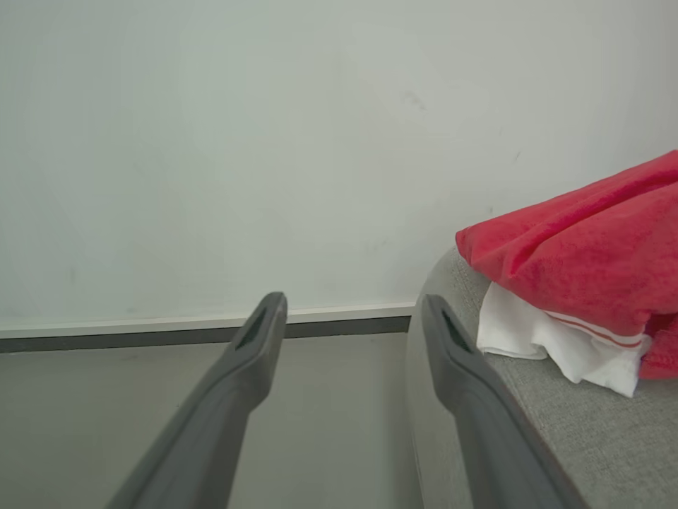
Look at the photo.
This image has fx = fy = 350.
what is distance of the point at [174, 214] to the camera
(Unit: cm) 59.0
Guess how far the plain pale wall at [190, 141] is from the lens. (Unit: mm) 532
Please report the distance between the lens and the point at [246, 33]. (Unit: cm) 46.4
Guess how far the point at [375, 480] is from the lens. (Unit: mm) 449
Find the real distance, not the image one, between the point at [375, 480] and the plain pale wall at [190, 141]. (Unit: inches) 21.8
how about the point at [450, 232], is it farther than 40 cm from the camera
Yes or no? Yes.
